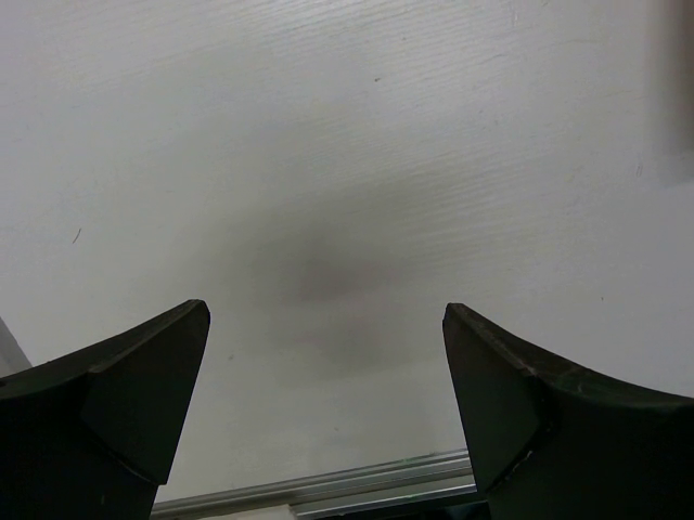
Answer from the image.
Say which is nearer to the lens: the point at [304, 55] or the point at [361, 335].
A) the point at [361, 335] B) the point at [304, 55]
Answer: B
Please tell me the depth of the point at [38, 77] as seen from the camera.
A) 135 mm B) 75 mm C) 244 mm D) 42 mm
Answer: C
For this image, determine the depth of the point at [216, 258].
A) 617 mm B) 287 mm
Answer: B
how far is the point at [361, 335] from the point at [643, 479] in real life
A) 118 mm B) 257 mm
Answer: B
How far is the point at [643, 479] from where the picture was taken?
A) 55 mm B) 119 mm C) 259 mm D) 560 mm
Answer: A
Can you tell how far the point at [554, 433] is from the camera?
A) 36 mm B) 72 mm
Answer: B
